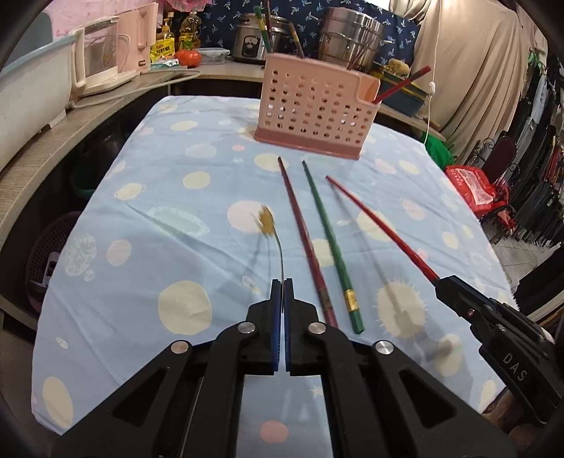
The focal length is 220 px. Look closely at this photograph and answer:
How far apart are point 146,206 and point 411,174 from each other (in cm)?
44.8

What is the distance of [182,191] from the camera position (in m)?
0.231

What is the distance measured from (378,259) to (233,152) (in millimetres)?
241

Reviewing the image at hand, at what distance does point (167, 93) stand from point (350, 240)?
725 mm

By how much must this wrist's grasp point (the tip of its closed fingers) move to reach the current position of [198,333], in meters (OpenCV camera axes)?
(-0.063, 0.043, 0.010)

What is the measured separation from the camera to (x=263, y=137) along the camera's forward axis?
1.093ft

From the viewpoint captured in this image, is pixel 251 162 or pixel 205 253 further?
pixel 251 162

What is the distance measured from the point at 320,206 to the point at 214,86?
0.644 m

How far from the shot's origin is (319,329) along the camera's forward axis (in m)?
0.075

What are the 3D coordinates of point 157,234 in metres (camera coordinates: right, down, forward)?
(-0.122, 0.005, 0.188)

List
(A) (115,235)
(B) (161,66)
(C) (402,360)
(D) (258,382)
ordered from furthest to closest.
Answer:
(B) (161,66), (A) (115,235), (D) (258,382), (C) (402,360)

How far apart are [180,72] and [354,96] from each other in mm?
553

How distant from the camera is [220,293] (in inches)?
6.50

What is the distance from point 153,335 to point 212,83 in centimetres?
74.7

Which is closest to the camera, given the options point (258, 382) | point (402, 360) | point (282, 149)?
point (402, 360)

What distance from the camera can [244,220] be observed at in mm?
219

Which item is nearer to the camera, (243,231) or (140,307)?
(140,307)

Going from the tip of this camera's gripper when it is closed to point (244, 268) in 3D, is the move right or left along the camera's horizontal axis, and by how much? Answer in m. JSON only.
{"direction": "left", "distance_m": 0.033}

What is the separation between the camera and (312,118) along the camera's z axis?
0.298 meters

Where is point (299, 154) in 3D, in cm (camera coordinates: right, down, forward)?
(2.7, -11.6, 32.3)

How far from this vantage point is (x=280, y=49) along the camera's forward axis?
0.744 meters

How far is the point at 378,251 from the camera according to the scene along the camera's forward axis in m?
0.224

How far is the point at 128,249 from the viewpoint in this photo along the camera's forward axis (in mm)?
170

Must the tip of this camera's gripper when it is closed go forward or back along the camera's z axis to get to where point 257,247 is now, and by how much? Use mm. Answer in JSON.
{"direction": "forward", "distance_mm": 70}

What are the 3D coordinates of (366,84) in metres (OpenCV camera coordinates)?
(0.145, -0.248, 0.293)

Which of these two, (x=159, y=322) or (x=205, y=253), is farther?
(x=205, y=253)

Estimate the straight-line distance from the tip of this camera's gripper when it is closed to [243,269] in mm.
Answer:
63
